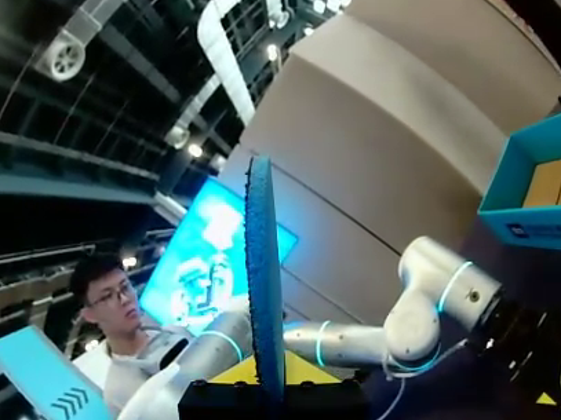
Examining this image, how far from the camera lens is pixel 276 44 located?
669.3 centimetres

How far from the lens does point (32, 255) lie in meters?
4.630

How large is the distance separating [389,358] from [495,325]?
185 mm

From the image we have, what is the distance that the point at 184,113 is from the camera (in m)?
7.070

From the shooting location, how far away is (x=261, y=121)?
1.852 m

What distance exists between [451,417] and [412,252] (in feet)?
1.249

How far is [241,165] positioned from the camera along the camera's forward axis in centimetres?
197.8

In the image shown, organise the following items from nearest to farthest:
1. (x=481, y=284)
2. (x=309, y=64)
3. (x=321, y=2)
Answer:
(x=481, y=284) < (x=309, y=64) < (x=321, y=2)

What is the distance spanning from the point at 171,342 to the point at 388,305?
1.659 m

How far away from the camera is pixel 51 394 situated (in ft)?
4.530

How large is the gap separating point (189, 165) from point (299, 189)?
645.1cm

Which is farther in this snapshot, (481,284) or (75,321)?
(75,321)

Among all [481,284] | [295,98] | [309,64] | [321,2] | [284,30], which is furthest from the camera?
[284,30]

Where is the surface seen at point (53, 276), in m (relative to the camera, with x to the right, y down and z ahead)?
(-5.646, 1.437, 5.442)

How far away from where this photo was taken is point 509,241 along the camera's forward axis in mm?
584

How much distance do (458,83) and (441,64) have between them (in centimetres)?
19.3

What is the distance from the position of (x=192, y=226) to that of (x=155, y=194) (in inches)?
243.44

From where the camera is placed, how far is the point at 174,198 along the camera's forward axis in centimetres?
777.6

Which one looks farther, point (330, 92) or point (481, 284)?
point (330, 92)

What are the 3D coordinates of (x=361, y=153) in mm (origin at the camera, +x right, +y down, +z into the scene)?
(501, -358, 1737)

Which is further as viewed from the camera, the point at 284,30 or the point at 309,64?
the point at 284,30

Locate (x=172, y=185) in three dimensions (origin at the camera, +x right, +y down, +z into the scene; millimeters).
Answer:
(-2918, -728, 7555)

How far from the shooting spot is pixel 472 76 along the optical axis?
168.7cm
